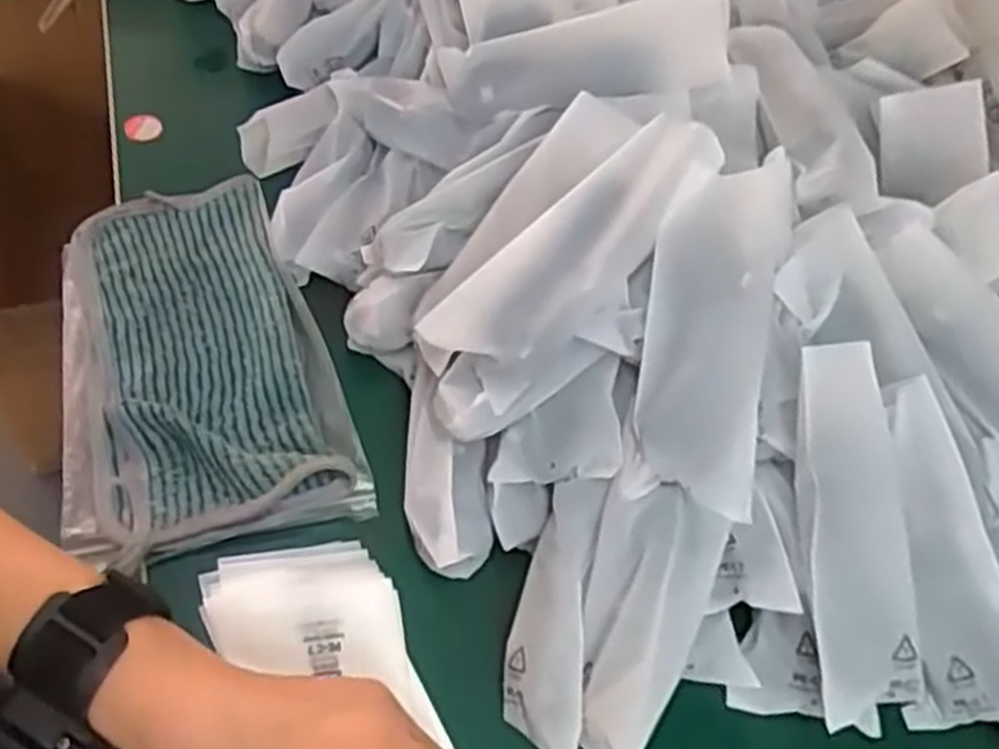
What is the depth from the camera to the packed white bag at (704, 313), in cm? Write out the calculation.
Edge pixels: (777, 148), (720, 515)
True size parallel to the image plane ≈ 16.6 cm
Size in the image = √((777 - 720)² + (515 - 148)²) = 371 px
Focal length ≈ 880 px
Distance = focal length · true size / size in the image = 880 · 16.6 / 371 = 39.4 cm
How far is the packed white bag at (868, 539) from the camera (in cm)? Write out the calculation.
Edge pixels: (833, 344), (876, 736)
True size parallel to the image plane ≈ 16.7 cm
Size in the image = √((876 - 833)² + (736 - 344)²) = 394 px
Distance = focal length · true size / size in the image = 880 · 16.7 / 394 = 37.3 cm
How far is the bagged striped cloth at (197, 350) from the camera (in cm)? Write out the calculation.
Edge pixels: (220, 183), (220, 543)
True size parallel to the image plane ≈ 19.2 cm
Size in the image = 543 - 183 = 360 px
Distance = focal length · true size / size in the image = 880 · 19.2 / 360 = 46.9 cm
